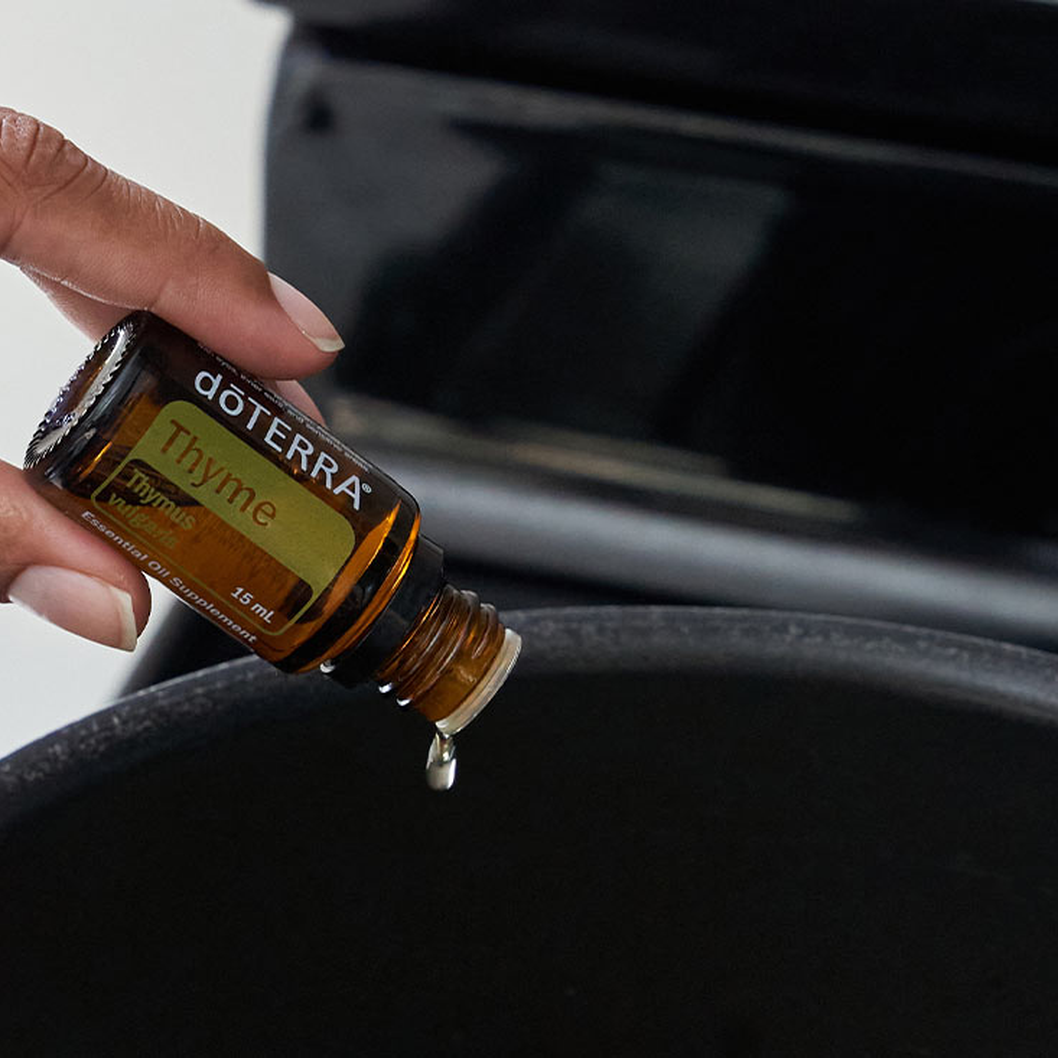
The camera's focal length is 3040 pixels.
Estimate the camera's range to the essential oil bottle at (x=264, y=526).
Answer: The camera is 35.1 cm from the essential oil bottle at (x=264, y=526).
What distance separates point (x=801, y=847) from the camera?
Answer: That's 43.9 cm.
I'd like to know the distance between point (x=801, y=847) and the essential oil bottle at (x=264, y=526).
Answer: About 12.9 cm apart.
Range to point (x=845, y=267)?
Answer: About 46.6 cm from the camera.
